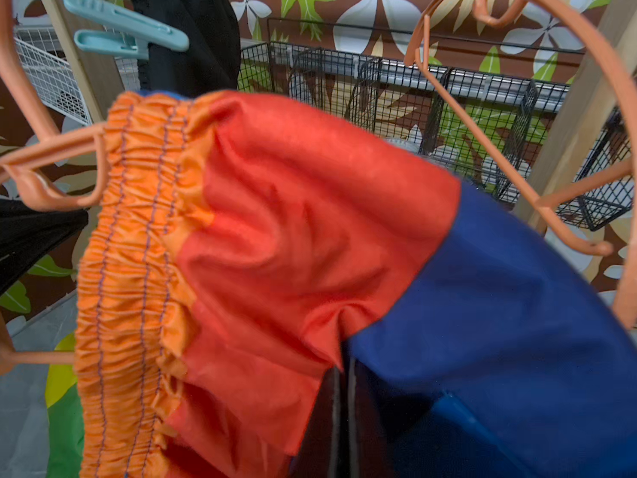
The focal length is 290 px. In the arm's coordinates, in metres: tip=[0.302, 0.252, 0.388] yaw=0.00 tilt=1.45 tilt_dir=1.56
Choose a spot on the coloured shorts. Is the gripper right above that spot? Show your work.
Coloured shorts: at (306, 231)
Going straight down, the gripper lands at: (352, 386)
Offset right in the picture ≈ -0.016 m
Offset up in the picture ≈ 0.015 m
Picture right, in the arm's axes = (cos(yaw), sin(yaw)) = (cos(0.00), sin(0.00)) = (1.000, 0.000)
Picture up, in the arm's axes = (-sin(yaw), cos(yaw)) = (0.000, 1.000)
Move = offset right * picture right + offset up * picture up = -0.016 * (1.000, 0.000) + 0.015 * (0.000, 1.000) = (-0.016, 0.015) m
Goal = tip + move = (0.302, 0.252) + (-0.016, 0.015) = (0.286, 0.267) m
Length of the move = sqrt((-0.016)^2 + 0.015^2) = 0.022 m
Lined up (within 0.02 m)? 0.022 >= 0.02, so no
